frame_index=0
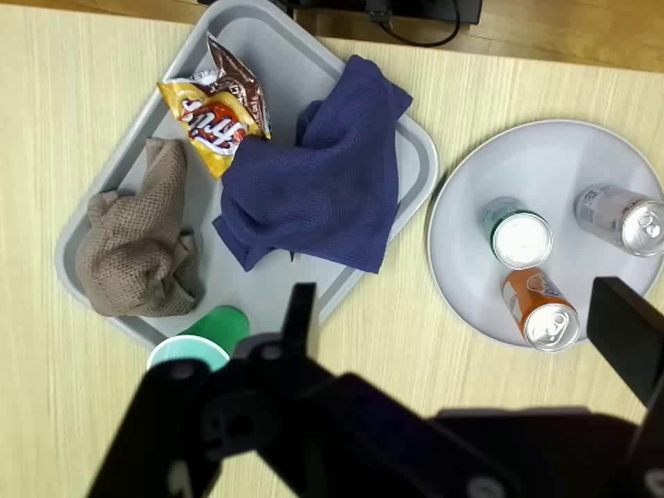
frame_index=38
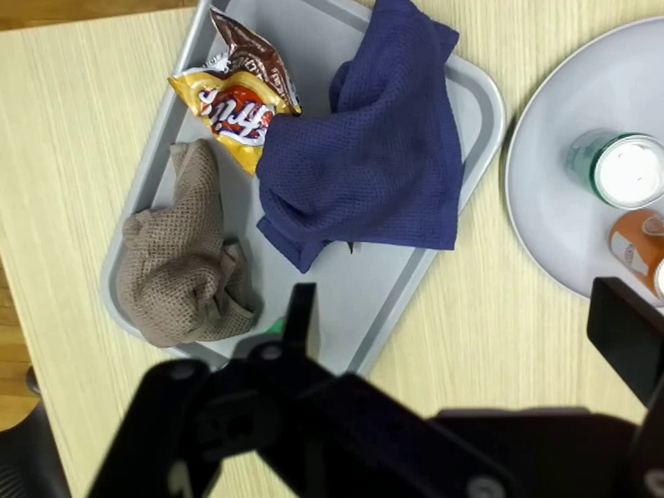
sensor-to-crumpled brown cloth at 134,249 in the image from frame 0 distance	21 inches
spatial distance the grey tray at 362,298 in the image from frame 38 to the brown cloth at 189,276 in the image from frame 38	7 inches
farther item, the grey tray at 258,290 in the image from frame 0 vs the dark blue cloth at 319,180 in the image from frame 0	the grey tray
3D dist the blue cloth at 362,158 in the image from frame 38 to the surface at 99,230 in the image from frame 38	13 inches
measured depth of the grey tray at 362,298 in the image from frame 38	21 inches
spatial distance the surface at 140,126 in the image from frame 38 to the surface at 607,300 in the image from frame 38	19 inches
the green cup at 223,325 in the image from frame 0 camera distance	22 inches
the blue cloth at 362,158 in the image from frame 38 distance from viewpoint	17 inches
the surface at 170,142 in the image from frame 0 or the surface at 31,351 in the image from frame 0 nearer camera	the surface at 170,142 in the image from frame 0
